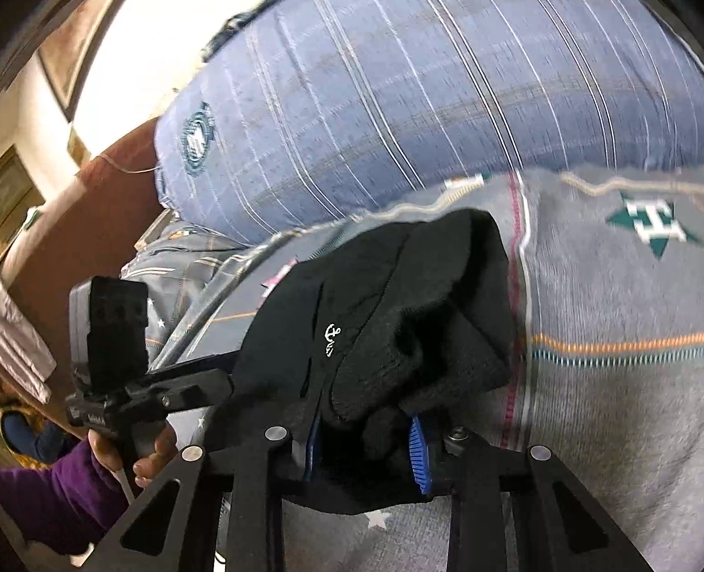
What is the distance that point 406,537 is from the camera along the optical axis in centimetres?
10.5

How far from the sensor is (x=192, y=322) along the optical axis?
16.44 inches

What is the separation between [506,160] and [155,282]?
0.67m

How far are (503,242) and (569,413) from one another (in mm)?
145

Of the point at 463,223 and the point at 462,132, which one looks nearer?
the point at 463,223

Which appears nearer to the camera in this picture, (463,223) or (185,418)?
(463,223)

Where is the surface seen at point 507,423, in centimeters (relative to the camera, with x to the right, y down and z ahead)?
(8.1, 7.1, 12.0)

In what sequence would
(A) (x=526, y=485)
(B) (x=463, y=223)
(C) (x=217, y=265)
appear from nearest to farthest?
(A) (x=526, y=485) < (B) (x=463, y=223) < (C) (x=217, y=265)

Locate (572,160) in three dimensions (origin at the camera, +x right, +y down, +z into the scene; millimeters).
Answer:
(293, -178, 269)

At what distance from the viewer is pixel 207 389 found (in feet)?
0.41

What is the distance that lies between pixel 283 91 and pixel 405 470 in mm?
510

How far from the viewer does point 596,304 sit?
0.438ft

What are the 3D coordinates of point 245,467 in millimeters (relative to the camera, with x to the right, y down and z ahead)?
(-28, 47, 59)

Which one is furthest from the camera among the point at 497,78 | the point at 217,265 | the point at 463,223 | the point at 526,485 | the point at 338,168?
the point at 217,265

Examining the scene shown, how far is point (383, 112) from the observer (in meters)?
0.35

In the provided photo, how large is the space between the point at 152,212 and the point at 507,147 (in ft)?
2.88

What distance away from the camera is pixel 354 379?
9.2cm

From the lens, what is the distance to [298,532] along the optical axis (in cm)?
13.0

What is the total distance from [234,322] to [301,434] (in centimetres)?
31.2

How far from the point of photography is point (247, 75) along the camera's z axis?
38.8 centimetres

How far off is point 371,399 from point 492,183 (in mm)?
282

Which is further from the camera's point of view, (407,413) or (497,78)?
(497,78)

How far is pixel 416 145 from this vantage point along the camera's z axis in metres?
0.35
